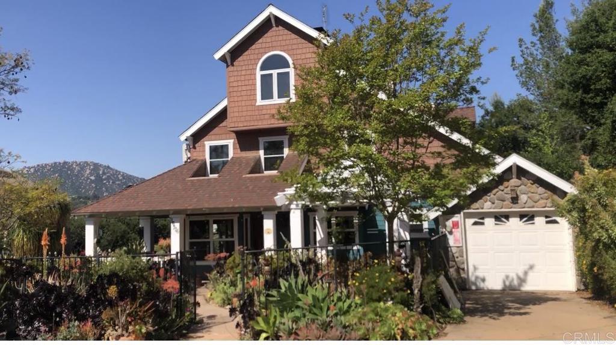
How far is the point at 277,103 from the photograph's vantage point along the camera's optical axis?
1773 cm

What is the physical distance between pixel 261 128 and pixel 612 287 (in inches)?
468

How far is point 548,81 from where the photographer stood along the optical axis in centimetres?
3428

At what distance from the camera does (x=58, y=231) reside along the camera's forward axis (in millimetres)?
23281

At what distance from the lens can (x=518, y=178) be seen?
13.9 m

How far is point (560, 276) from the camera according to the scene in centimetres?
1362

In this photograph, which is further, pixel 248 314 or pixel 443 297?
pixel 443 297

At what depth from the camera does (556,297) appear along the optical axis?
40.7ft

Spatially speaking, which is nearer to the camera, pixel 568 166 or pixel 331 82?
pixel 331 82

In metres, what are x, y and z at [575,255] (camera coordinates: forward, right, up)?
(12.98, 7.04, -2.19)

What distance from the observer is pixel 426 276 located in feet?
30.1

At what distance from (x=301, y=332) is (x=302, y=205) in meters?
3.77

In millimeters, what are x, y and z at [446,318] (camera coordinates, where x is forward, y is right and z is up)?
(9406, 2639, -2777)

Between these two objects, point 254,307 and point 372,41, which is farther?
point 372,41

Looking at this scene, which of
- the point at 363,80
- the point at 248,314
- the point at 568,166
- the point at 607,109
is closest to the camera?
the point at 248,314

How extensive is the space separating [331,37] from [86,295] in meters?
6.93

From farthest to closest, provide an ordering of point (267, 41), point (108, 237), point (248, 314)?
1. point (108, 237)
2. point (267, 41)
3. point (248, 314)

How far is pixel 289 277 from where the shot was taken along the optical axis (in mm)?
8984

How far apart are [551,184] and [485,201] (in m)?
1.78

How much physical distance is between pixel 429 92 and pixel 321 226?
6.52 metres

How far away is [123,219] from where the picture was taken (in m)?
33.1

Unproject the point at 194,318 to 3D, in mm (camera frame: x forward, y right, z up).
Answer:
(9680, -2233, -2869)

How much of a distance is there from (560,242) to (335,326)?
886 cm
